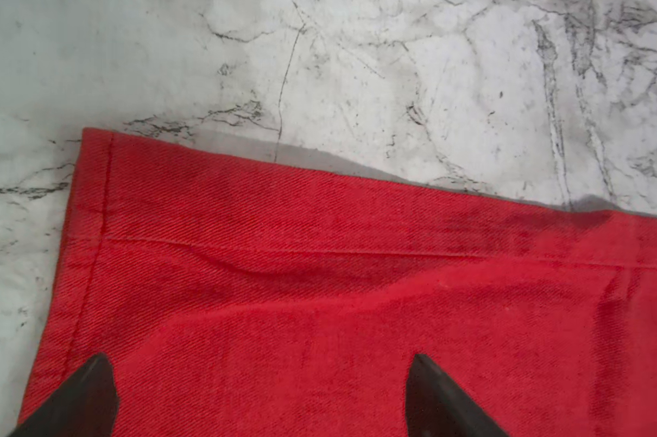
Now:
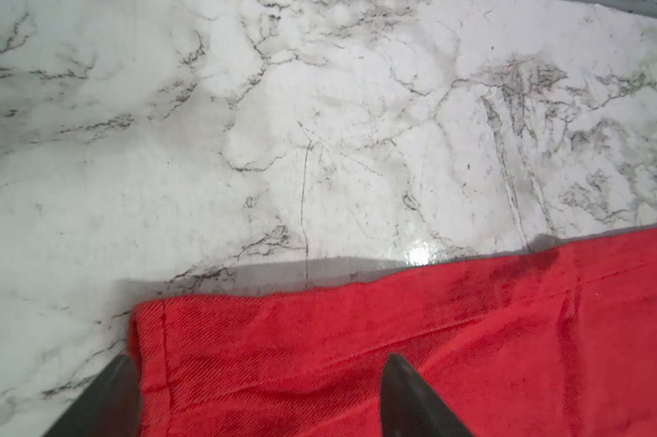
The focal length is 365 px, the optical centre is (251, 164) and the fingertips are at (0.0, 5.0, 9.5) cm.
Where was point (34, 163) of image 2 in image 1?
out of view
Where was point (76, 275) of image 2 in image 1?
[40, 94]
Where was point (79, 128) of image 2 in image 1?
out of view
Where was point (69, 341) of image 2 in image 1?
[23, 150]
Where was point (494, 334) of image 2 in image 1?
[503, 289]
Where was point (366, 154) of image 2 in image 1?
[369, 52]
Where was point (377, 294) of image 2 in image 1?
[349, 192]
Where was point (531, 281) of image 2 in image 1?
[564, 237]
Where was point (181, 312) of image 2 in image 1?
[128, 148]
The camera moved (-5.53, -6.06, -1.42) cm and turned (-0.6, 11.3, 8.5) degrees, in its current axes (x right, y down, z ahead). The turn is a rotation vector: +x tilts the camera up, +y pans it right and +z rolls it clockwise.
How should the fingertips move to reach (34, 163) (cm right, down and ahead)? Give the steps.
Same point in image 1: out of view, so can't triangulate
Depth: about 15.8 cm
Right of the camera = (x - centre x) * depth / focal length = (34 - 251) * 15.8 / 365 = -9.4 cm
Down from the camera = (y - centre y) * depth / focal length = (163 - 164) * 15.8 / 365 = 0.0 cm
Offset = (right, down, depth) - fingertips = (-9.4, 0.0, 15.8) - (0.0, 5.0, 9.5) = (-9.4, -5.0, 6.3) cm
Is that point where the fingertips would close? no
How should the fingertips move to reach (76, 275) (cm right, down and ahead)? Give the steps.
Same point in image 1: (40, 94)
Lens distortion: small
Corrected for the turn = (40, 94) rotated by (0.6, -11.3, -8.5) degrees = (-81, 122)
Disparity in x = -81 - 76 = -157 px
Pixels from centre = -81 - 251 = -332 px
Depth = (focal length * move right - pixels from centre * move ahead) / disparity = (365 * (-5.53) - (-332) * (-1.42)) / (-157) = (-2018.45 - 471.44) / (-157) = -2489.89 / (-157) = 15.9 cm
Right of the camera: about -7.7 cm
Down from the camera: about 4.5 cm
Offset = (right, down, depth) - fingertips = (-7.7, 4.5, 15.9) - (0.0, 5.0, 9.5) = (-7.7, -0.5, 6.4) cm
Is that point where the fingertips would close? no
